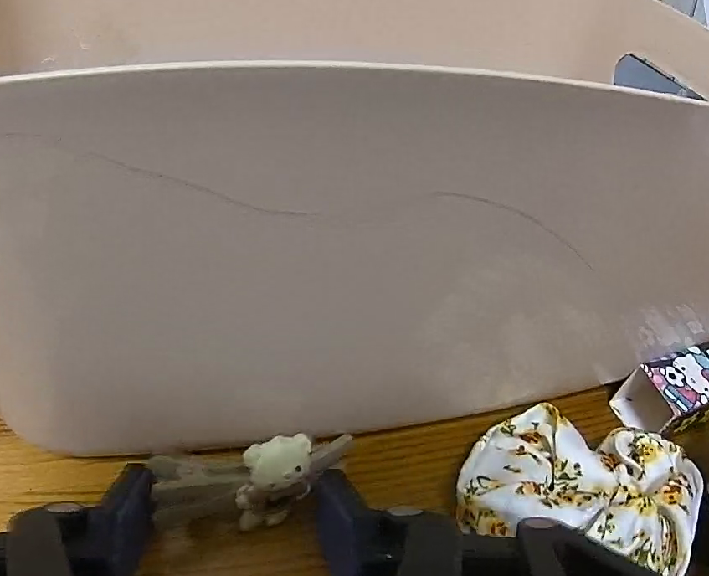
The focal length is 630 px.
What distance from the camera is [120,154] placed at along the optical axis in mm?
92

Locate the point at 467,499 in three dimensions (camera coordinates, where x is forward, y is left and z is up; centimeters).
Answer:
(15.6, -3.1, -5.4)

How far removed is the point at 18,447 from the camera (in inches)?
6.24

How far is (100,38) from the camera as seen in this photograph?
0.25 m

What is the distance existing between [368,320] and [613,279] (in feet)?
0.22

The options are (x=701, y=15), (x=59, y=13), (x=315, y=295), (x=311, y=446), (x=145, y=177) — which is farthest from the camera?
(x=701, y=15)

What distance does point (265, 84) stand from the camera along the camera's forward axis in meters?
0.09

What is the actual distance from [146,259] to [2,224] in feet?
0.09

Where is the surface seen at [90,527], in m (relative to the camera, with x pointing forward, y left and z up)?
(0.097, 0.045, -0.042)

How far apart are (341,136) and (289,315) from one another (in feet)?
0.15

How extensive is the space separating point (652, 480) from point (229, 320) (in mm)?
137

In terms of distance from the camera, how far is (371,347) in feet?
0.48

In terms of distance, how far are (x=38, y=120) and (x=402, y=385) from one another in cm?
11.0

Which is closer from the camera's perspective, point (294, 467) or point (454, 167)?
point (454, 167)

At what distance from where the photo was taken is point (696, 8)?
0.74 m

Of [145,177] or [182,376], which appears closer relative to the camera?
[145,177]

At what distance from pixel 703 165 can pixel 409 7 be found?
0.20 meters

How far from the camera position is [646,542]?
144 millimetres

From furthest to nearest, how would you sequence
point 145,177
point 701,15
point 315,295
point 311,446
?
1. point 701,15
2. point 311,446
3. point 315,295
4. point 145,177

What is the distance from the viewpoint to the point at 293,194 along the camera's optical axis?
105mm

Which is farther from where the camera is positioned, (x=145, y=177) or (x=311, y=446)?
(x=311, y=446)

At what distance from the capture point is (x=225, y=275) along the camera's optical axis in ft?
0.38

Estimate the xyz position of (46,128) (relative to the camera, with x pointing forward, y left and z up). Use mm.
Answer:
(85, 46, 25)
